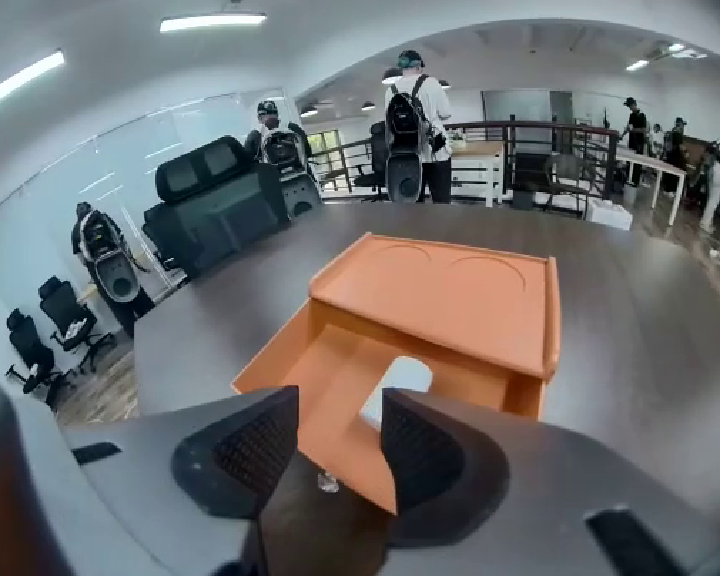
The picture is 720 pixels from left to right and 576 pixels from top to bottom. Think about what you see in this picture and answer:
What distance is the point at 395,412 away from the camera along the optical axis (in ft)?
0.33

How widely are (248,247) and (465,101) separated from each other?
502.8 centimetres

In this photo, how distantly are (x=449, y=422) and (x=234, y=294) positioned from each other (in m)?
0.49

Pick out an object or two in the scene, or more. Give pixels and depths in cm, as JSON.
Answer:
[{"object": "flat orange box", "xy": [446, 300], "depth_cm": 21.7}, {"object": "small shiny knob", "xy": [325, 485], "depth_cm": 15.7}]

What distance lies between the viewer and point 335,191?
4.33 m

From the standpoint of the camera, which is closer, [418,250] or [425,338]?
[425,338]

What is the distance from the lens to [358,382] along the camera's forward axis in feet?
0.74

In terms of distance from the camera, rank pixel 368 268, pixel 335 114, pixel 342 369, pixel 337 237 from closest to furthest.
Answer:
pixel 342 369, pixel 368 268, pixel 337 237, pixel 335 114

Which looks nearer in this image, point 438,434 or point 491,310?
point 438,434

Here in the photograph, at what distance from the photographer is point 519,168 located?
220.7 centimetres

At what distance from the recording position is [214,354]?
1.003 feet

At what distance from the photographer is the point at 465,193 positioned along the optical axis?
2.69 metres

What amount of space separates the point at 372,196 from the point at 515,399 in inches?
140.04

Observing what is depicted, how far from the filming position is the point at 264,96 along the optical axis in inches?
113.45

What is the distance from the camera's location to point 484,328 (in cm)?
18.2

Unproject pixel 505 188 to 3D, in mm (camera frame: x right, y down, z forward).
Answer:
(1818, -1207, 2303)

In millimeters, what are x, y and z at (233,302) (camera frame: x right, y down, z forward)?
(-274, 33, 419)

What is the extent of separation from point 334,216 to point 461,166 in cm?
272.7
